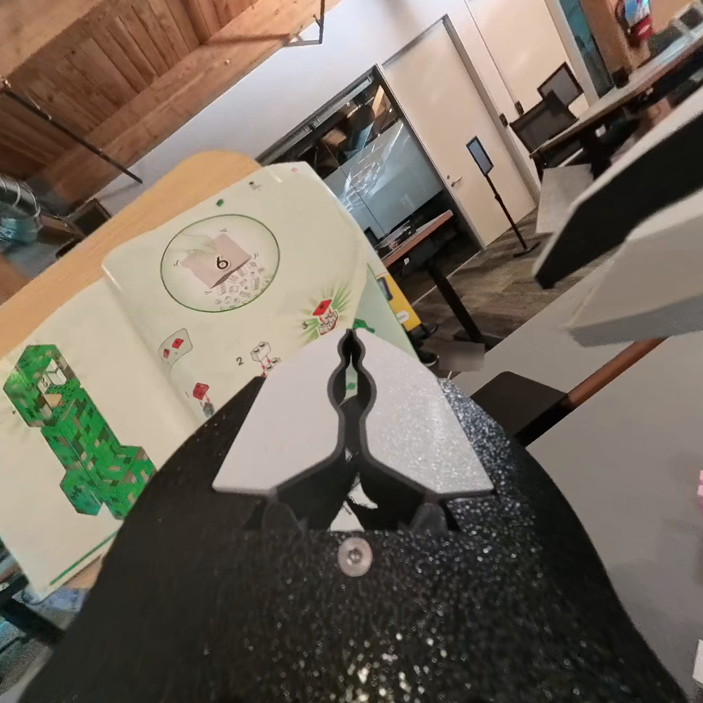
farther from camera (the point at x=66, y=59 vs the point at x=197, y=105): The point at x=197, y=105.
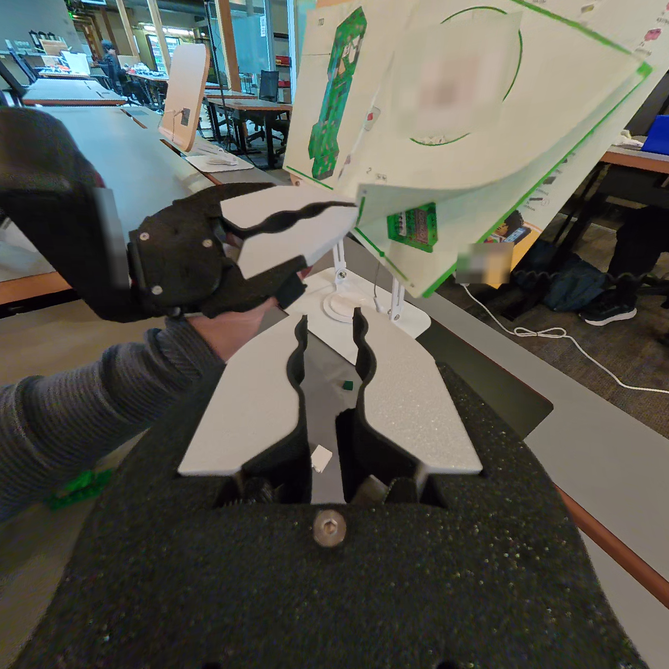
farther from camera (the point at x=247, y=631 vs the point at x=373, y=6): The point at x=373, y=6.
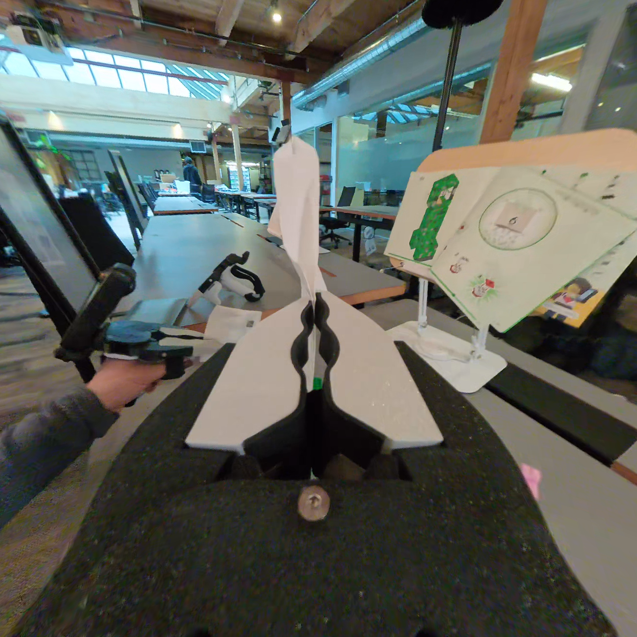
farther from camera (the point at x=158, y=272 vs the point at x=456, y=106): The point at x=456, y=106.
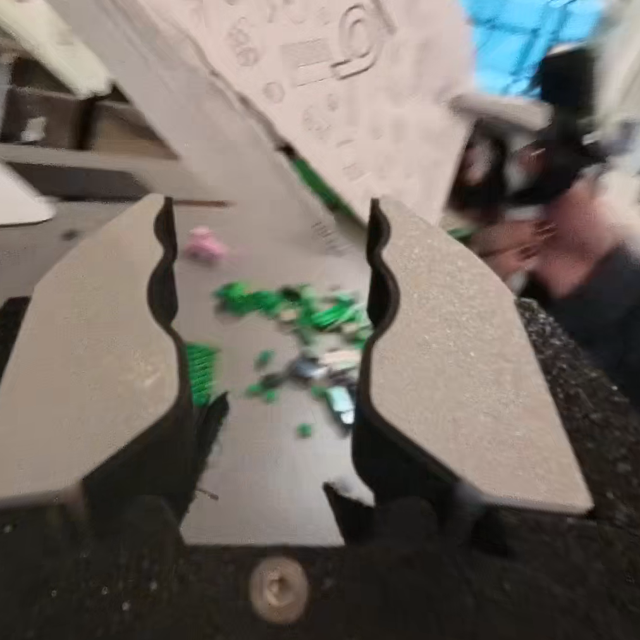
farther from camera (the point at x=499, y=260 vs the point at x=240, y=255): The point at x=240, y=255.
